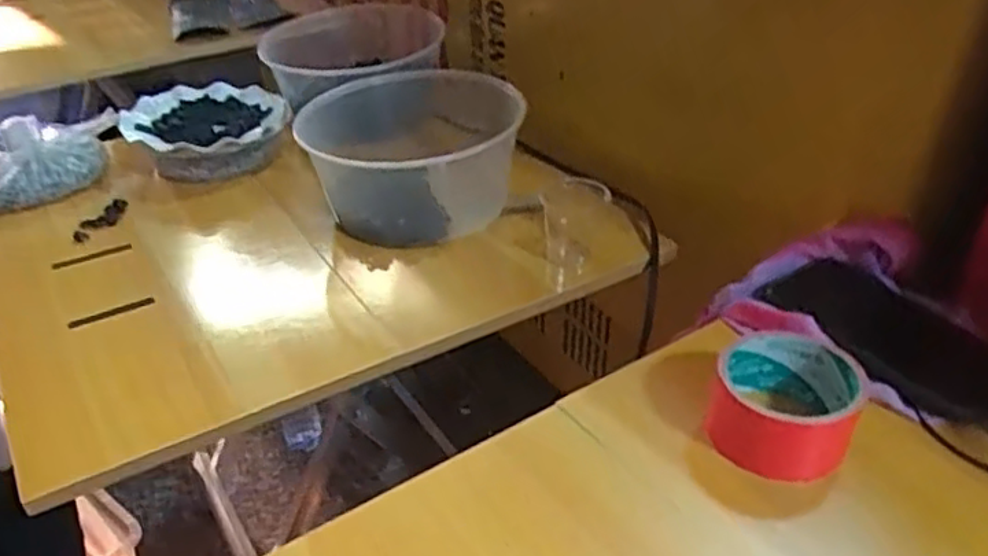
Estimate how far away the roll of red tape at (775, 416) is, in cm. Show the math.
Endpoints: (707, 407), (863, 407)
Actual size ≈ 9.6 cm
Size in pixels = 863 - 707 = 156 px
Focal length ≈ 800 px
Depth = focal length × actual size / size in pixels = 800 × 9.6 / 156 = 49.2 cm
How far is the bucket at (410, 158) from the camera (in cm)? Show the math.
Endpoints: (292, 121), (524, 120)
Actual size ≈ 24.4 cm
Size in pixels = √((524 - 292)² + (121 - 120)²) = 232 px
Depth = focal length × actual size / size in pixels = 800 × 24.4 / 232 = 84.1 cm
